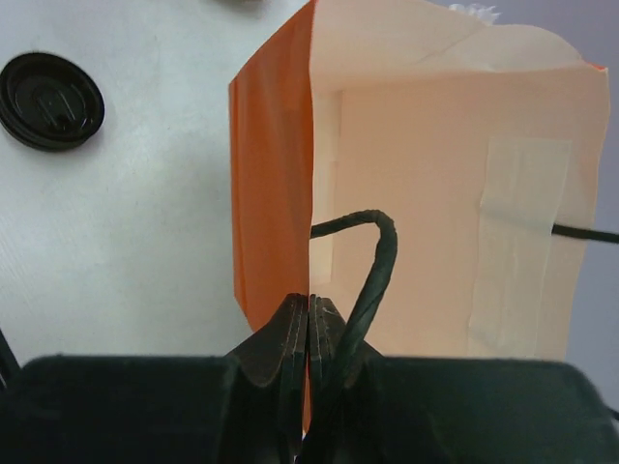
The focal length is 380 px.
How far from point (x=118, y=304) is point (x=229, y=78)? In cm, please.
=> approximately 32.2 cm
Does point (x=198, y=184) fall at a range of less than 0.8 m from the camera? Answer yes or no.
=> yes
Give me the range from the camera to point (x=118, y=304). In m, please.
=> approximately 0.449 m
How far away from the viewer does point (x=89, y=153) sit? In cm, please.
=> approximately 43.5 cm
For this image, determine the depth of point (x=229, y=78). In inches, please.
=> approximately 20.2 in
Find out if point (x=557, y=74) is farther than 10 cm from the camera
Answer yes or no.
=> yes
